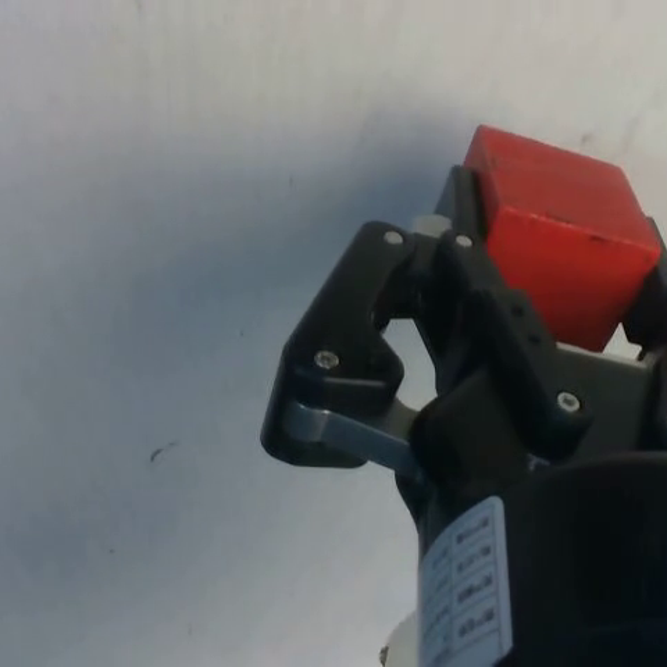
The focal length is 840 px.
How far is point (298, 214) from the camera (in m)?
0.322
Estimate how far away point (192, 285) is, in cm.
33.4
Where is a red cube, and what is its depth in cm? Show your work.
Pixel: (560, 249)
Edges: (485, 219), (649, 274)
Size in pixels = √((649 - 485)² + (274 - 219)²) = 173 px
Real size ≈ 4.2 cm
Depth = focal length · real size / size in pixels = 840 · 4.2 / 173 = 20.4 cm
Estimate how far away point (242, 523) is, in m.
0.414
